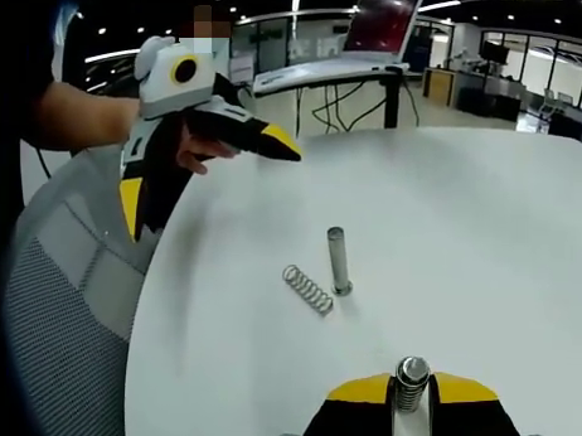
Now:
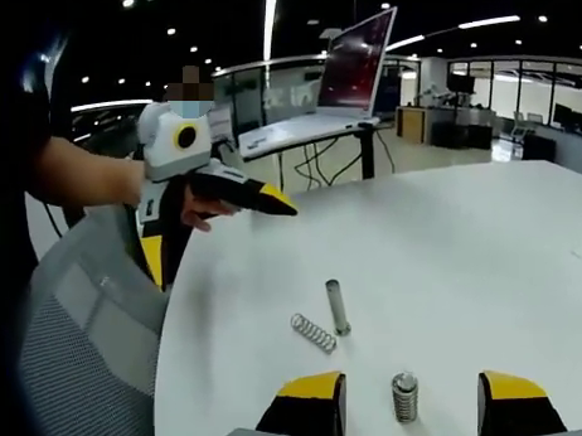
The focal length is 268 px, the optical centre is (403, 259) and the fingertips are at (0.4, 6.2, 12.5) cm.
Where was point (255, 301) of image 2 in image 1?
[249, 247]
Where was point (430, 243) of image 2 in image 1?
[453, 201]
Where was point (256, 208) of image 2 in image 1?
[256, 151]
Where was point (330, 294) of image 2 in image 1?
[332, 245]
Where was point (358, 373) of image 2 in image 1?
[355, 343]
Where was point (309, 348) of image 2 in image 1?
[302, 307]
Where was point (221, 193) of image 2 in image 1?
[220, 133]
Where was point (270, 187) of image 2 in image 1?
[276, 128]
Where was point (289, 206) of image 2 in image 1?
[292, 150]
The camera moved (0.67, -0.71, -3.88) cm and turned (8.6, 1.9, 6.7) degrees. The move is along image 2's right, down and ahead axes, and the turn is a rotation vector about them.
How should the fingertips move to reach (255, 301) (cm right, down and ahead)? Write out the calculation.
Same point in image 1: (249, 247)
Lens distortion: too large to triangulate
Estimated depth: about 27.1 cm
Right of the camera: about -17.0 cm
Down from the camera: about 4.9 cm
From the fingertips = (right, down, depth) - fingertips = (-17.0, 4.9, 27.1) - (0.4, 6.2, 12.5) = (-17.4, -1.3, 14.6) cm
Would the fingertips close on that exact spot? no
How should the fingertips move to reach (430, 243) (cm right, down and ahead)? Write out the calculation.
Same point in image 1: (453, 201)
Lens distortion: small
Corrected for the turn = (453, 201) rotated by (-8.6, -1.9, -6.7) degrees = (438, 237)
Disparity in x = 438 - 430 = 8 px, too small to triangulate
Estimated depth: about 37.7 cm
Right of the camera = (x - centre x) * depth / focal length = (430 - 403) * 37.7 / 268 = 3.8 cm
Down from the camera = (y - centre y) * depth / focal length = (243 - 259) * 37.7 / 268 = -2.3 cm
From the fingertips = (right, down, depth) - fingertips = (3.8, -2.3, 37.7) - (0.4, 6.2, 12.5) = (3.4, -8.5, 25.2) cm
Would the fingertips close on that exact spot? no
